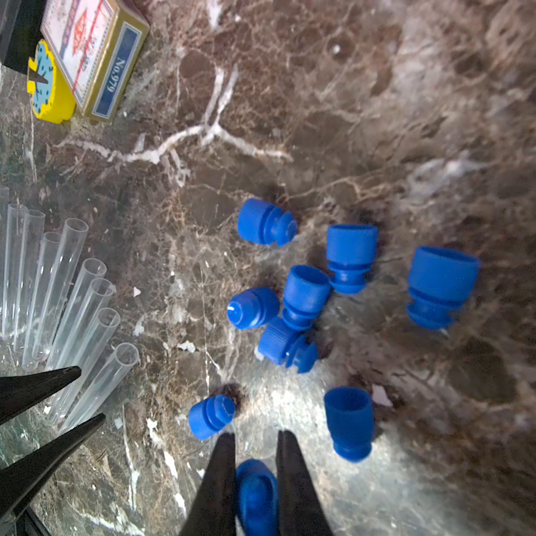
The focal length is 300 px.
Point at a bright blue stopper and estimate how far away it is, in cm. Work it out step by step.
Position in the image: (265, 226)
Edges: (239, 215), (295, 233)
Span in the image = sqrt((295 - 239)^2 + (233 - 215)^2) = 59 px
Physical span ≈ 2.2 cm
Distance from the camera = focal length * physical span / span in the image = 300 * 2.2 / 59 = 11.2 cm
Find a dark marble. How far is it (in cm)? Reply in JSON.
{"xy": [480, 125], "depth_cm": 8.3}
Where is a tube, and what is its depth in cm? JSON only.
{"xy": [123, 360], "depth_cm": 20.5}
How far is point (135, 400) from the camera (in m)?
0.200
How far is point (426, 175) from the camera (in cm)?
9.1
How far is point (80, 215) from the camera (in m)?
0.231
